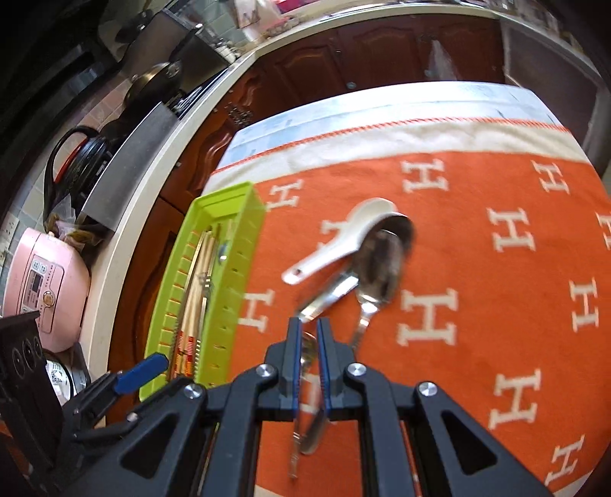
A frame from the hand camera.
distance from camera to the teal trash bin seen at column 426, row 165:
not in this picture
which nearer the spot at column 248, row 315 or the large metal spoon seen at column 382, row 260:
the large metal spoon seen at column 382, row 260
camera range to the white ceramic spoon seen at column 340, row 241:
21 centimeters
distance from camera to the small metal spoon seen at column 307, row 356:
19 centimeters
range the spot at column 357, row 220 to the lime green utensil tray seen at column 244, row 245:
12 centimeters
